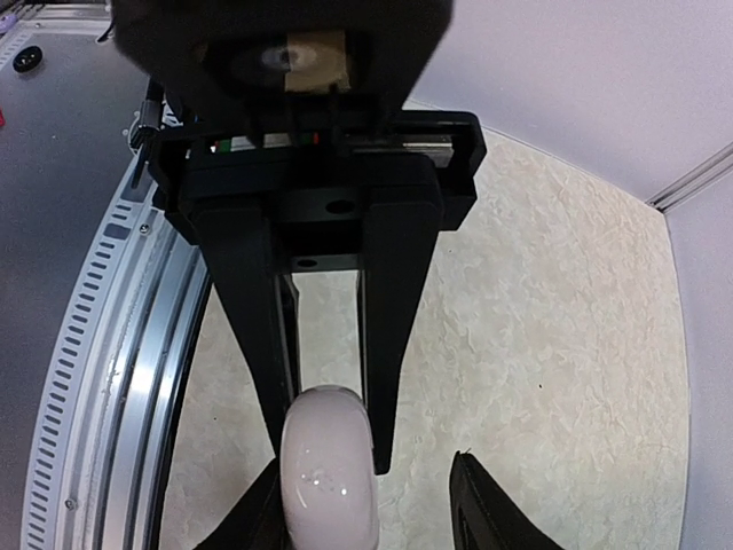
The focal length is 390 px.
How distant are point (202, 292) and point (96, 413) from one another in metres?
0.152

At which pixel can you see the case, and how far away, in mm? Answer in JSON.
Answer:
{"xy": [330, 476], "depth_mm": 72}

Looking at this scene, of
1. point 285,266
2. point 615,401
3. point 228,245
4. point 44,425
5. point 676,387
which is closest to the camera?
point 228,245

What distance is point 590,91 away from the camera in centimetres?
46.9

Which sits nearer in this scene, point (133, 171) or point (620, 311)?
point (133, 171)

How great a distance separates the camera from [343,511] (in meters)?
0.068

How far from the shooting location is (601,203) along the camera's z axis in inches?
21.35

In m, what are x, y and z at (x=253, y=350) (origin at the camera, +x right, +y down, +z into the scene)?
(-0.030, 0.020, 0.098)

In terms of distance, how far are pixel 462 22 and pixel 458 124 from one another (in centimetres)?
42.9

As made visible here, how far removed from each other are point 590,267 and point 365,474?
51.3 centimetres

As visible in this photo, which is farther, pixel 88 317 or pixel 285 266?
pixel 88 317

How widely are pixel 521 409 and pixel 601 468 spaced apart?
0.506 ft

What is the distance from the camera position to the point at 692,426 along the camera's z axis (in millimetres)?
446

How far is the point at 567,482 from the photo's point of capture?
1.195ft

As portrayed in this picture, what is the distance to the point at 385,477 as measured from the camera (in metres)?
0.324

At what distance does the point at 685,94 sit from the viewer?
1.352 feet

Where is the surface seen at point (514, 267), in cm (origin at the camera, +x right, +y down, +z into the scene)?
(17.4, -0.7, 44.5)

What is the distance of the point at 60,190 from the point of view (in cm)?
32.9
